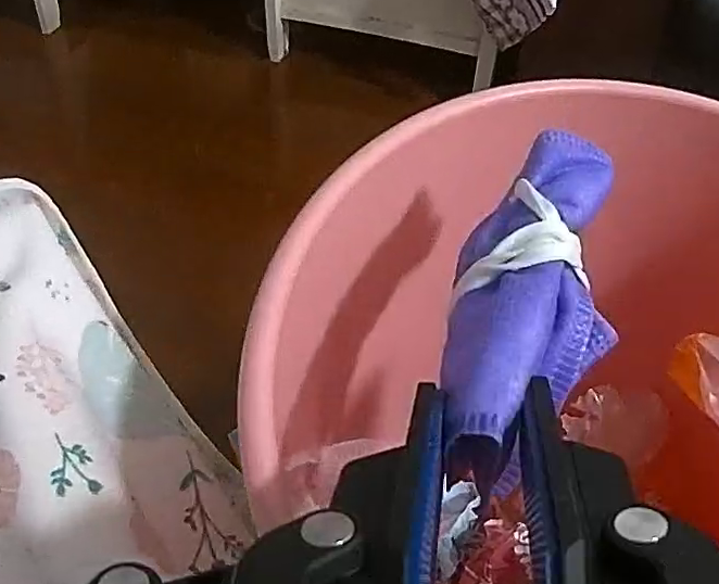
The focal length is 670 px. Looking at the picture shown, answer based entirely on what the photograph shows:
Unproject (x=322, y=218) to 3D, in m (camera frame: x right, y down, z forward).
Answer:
(-0.009, -0.018, 0.163)

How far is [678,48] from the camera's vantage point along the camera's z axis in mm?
717

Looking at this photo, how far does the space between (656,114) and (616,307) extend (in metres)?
0.09

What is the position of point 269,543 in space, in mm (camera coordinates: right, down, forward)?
(-12, 32, 82)

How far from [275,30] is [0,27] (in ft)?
2.23

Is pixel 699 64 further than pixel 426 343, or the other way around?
pixel 699 64

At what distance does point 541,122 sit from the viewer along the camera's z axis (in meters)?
0.20

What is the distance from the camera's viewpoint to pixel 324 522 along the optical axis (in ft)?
0.28

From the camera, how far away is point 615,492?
3.36 inches

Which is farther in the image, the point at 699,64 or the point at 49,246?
the point at 699,64

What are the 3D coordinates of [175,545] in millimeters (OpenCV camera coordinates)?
(-48, 63, 155)

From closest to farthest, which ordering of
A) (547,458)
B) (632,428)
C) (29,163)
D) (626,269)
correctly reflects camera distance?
1. (547,458)
2. (626,269)
3. (632,428)
4. (29,163)

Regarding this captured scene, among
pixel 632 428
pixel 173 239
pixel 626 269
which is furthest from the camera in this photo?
pixel 173 239

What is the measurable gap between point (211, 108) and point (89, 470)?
94.0 centimetres

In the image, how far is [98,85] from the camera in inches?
42.31

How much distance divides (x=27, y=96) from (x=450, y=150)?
1119 millimetres

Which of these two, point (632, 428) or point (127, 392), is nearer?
point (127, 392)

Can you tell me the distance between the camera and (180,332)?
0.79 m

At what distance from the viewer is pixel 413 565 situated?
79 millimetres

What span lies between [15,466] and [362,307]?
110 millimetres

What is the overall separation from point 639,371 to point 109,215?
792 mm

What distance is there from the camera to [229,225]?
34.76 inches

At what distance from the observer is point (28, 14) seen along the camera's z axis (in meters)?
1.24
